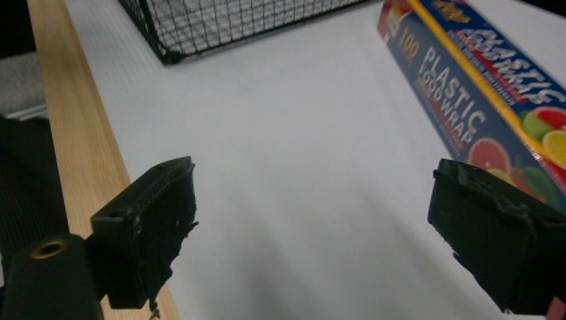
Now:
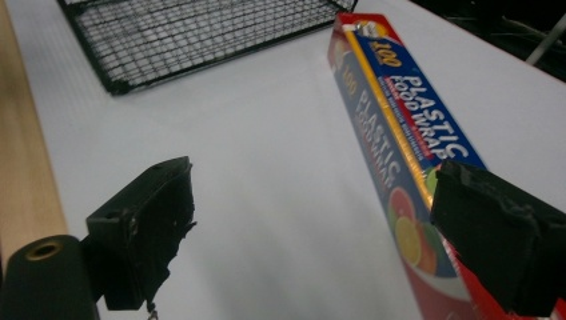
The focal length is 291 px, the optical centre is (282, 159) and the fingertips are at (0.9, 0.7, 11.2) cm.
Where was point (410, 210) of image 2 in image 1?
[503, 158]
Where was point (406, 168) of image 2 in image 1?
[495, 113]
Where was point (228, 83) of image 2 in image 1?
[280, 52]
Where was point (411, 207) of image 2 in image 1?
[505, 155]
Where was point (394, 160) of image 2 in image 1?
[476, 110]
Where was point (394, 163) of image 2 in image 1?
[476, 113]
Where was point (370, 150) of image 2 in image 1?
[439, 109]
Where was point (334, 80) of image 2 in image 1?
[387, 49]
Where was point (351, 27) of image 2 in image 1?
out of view
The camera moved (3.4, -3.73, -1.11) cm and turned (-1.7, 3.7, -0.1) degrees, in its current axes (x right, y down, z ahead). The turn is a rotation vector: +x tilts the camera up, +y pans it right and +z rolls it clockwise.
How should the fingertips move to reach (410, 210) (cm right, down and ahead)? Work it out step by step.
In image 1: (503, 158)
Lens distortion: small
Corrected for the turn = (503, 158) rotated by (1.7, -3.7, 0.1) degrees = (475, 150)
Parallax in x = 475 - 410 = 65 px
Pixels from centre = 475 - 282 = 193 px
Depth = (focal length * move right - pixels from centre * move ahead) / parallax = (291 * 3.4 - 193 * (-1.11)) / 65 = (989.4 - (-214.23)) / 65 = 1203.63 / 65 = 18.5 cm
Right of the camera = (x - centre x) * depth / focal length = (410 - 282) * 18.5 / 291 = 8.1 cm
Down from the camera = (y - centre y) * depth / focal length = (210 - 159) * 18.5 / 291 = 3.2 cm
From the fingertips = (right, down, depth) - fingertips = (8.1, 3.2, 18.5) - (0.9, 0.7, 11.2) = (7.2, 2.5, 7.3) cm
Between the fingers? no
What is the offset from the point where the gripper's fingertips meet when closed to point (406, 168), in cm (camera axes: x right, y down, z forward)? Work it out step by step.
In image 1: (495, 113)
Lens distortion: small
Corrected for the turn = (495, 113) rotated by (1.7, -3.7, 0.1) degrees = (468, 107)
Parallax in x = 468 - 406 = 62 px
Pixels from centre = 468 - 282 = 186 px
Depth = (focal length * move right - pixels from centre * move ahead) / parallax = (291 * 3.4 - 186 * (-1.11)) / 62 = (989.4 - (-206.46)) / 62 = 1195.86 / 62 = 19.3 cm
Right of the camera = (x - centre x) * depth / focal length = (406 - 282) * 19.3 / 291 = 8.2 cm
Down from the camera = (y - centre y) * depth / focal length = (168 - 159) * 19.3 / 291 = 0.6 cm
From the fingertips = (right, down, depth) - fingertips = (8.2, 0.6, 19.3) - (0.9, 0.7, 11.2) = (7.3, -0.1, 8.1) cm
Between the fingers? no
